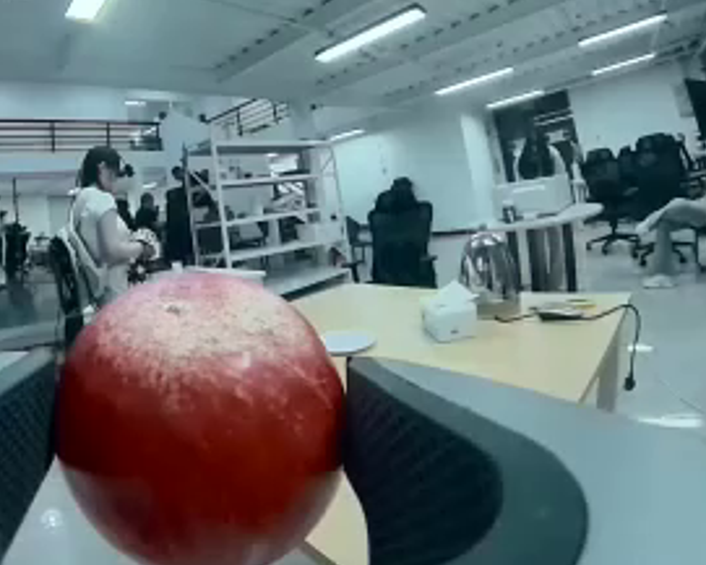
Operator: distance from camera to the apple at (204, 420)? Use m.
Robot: 0.07
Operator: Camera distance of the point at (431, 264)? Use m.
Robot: 2.84
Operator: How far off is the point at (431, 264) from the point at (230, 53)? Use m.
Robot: 3.04
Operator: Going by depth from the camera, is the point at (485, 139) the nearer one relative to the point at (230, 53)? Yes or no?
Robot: No.
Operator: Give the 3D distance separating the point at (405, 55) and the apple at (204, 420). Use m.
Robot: 5.39
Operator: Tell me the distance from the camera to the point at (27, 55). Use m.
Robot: 2.33
